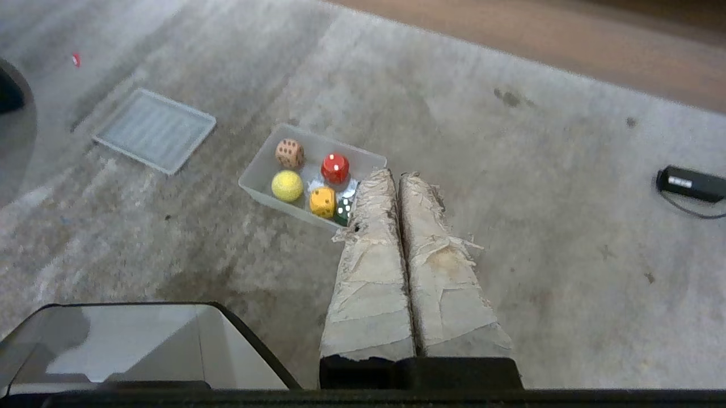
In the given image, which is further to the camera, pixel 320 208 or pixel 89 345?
pixel 320 208

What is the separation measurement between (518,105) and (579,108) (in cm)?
14.6

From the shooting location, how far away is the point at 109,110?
37.99 inches

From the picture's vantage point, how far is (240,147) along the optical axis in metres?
0.882

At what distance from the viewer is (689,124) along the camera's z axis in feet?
2.773

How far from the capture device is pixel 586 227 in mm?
745

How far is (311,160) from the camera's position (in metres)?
0.849

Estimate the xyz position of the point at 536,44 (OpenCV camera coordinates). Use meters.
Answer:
(0.478, -0.445, 0.995)

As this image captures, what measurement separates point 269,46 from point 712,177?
1.119 metres

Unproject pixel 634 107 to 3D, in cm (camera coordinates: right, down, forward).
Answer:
(66.2, -23.9, 87.4)

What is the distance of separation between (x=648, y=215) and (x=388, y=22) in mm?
826

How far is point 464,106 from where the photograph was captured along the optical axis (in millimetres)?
902

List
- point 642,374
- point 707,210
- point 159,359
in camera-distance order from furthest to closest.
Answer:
1. point 707,210
2. point 642,374
3. point 159,359

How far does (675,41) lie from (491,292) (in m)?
0.894

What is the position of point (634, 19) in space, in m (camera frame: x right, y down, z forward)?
(0.766, -0.524, 1.012)

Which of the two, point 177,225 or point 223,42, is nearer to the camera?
point 177,225

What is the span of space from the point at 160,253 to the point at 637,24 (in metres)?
1.360

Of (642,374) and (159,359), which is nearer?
(159,359)

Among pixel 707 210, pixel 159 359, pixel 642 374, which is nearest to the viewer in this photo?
pixel 159 359

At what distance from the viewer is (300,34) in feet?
3.486

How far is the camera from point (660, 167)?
0.803 metres

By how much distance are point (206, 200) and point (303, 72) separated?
435mm

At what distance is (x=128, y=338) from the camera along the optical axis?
1.459 feet
